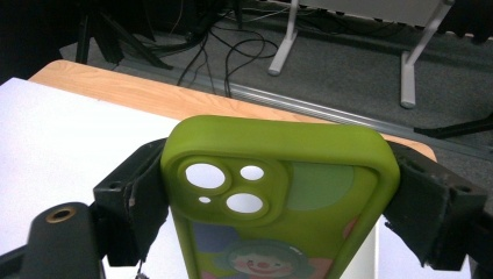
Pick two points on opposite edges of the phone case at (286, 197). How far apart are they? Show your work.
Physical size ≈ 7.0 cm
Edge pixels: (169, 197), (391, 197)
Apparent size = 391 - 169 = 222 px
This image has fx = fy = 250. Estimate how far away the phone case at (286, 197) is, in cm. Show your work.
Distance = focal length * physical size / apparent size = 250 * 7.0 / 222 = 7.9 cm
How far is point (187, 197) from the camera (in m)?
0.082
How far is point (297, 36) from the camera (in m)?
1.733
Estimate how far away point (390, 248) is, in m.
0.316
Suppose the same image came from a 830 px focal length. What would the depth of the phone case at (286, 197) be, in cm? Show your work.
Distance = focal length * physical size / apparent size = 830 * 7.0 / 222 = 26.2 cm
